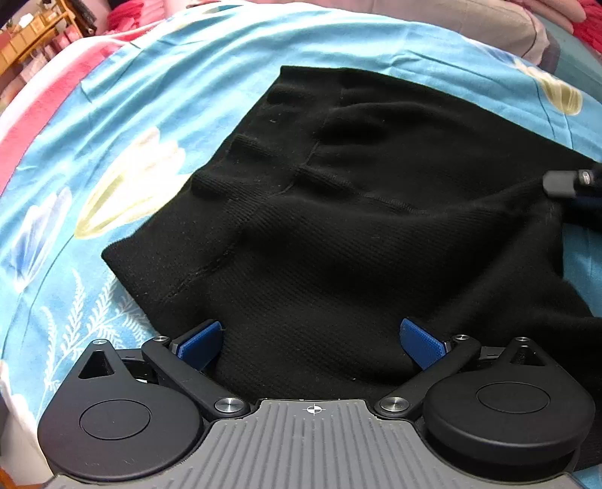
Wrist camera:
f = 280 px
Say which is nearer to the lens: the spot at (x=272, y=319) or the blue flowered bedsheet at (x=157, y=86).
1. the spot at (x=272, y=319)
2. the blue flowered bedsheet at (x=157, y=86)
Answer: 1. the spot at (x=272, y=319)
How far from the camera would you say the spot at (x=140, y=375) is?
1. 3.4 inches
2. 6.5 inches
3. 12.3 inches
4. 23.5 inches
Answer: 1. 3.4 inches
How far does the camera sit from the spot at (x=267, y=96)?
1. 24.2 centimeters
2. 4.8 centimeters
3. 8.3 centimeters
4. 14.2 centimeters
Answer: 1. 24.2 centimeters
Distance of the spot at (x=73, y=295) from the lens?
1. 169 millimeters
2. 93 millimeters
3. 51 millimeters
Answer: 1. 169 millimeters
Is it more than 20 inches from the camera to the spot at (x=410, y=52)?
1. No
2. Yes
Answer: 1. No
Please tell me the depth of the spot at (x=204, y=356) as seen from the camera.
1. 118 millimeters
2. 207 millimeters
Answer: 1. 118 millimeters
